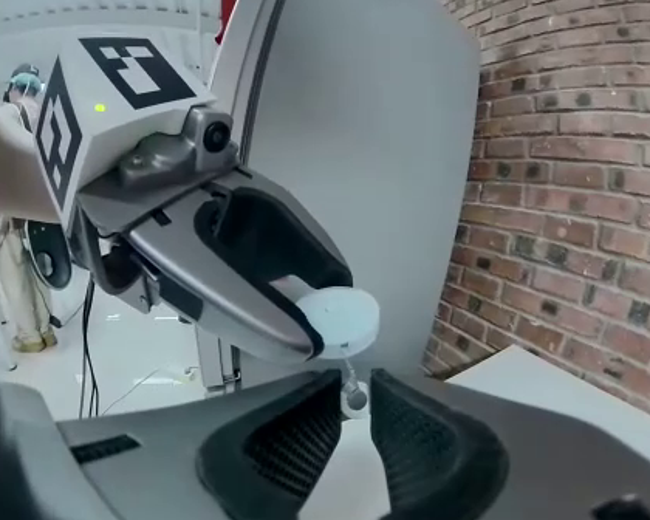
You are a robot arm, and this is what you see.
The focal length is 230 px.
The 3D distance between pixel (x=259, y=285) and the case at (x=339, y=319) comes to 4.4 cm.
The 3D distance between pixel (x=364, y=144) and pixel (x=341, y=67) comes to 12.5 cm.
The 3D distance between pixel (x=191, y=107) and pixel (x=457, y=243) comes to 64.7 cm.
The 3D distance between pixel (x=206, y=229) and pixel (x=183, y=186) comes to 2.9 cm.
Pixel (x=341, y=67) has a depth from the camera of 29.0 cm.
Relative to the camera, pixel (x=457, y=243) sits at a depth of 58.0 cm.
